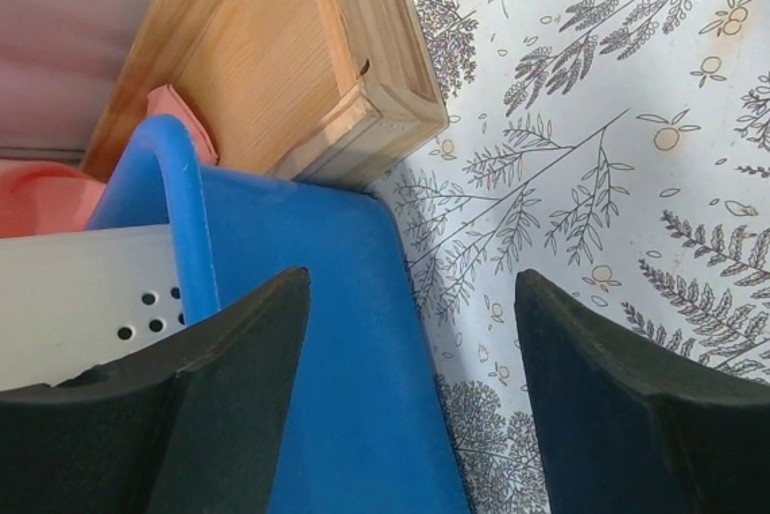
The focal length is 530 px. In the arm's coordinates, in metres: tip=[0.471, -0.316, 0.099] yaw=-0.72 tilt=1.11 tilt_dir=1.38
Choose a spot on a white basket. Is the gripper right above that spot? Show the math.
White basket: at (78, 300)
Spot straight below the gripper: (573, 258)
Error right in the image ~ -0.098 m
Error up in the image ~ -0.011 m
Image right, in the arm's axes = (cos(yaw), sin(yaw)) = (cos(-0.72), sin(-0.72)) = (0.752, -0.659)
Image up, in the arm's axes = (-sin(yaw), cos(yaw)) = (0.659, 0.752)
Move = error right * image right + error up * image up = -0.098 * (0.752, -0.659) + (-0.011) * (0.659, 0.752) = (-0.081, 0.056) m
Target = tip + move = (0.471, -0.316) + (-0.081, 0.056) = (0.390, -0.260) m
Distance to move = sqrt((-0.081)**2 + 0.056**2) = 0.098 m
Lined up (within 0.02 m)? 0.098 >= 0.02, so no
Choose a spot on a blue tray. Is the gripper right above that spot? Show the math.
Blue tray: at (367, 460)
Spot straight below the gripper: (573, 258)
Error right in the image ~ -0.056 m
Error up in the image ~ -0.081 m
Image right, in the arm's axes = (cos(yaw), sin(yaw)) = (cos(-0.72), sin(-0.72)) = (0.752, -0.659)
Image up, in the arm's axes = (-sin(yaw), cos(yaw)) = (0.659, 0.752)
Move = error right * image right + error up * image up = -0.056 * (0.752, -0.659) + (-0.081) * (0.659, 0.752) = (-0.095, -0.024) m
Target = tip + move = (0.471, -0.316) + (-0.095, -0.024) = (0.376, -0.340) m
Distance to move = sqrt((-0.095)**2 + (-0.024)**2) = 0.098 m
Lined up (within 0.02 m)? 0.098 >= 0.02, so no
